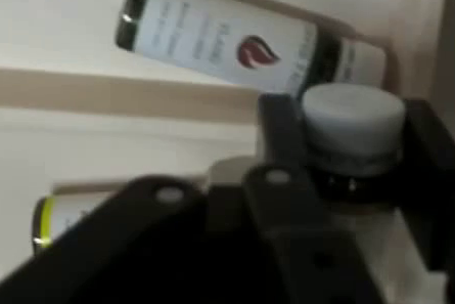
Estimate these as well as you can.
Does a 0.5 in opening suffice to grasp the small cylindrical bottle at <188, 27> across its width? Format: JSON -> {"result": false}
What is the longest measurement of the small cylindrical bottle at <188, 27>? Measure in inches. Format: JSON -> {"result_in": 3.1}
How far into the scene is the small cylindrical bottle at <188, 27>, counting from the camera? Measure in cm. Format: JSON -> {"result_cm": 21.6}
